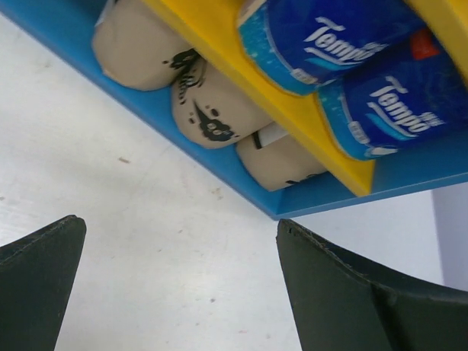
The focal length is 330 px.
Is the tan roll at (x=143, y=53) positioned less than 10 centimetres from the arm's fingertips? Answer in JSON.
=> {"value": false}
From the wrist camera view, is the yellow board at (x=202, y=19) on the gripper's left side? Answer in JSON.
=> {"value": false}
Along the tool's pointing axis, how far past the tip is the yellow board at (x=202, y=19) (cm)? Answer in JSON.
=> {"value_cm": 19.2}
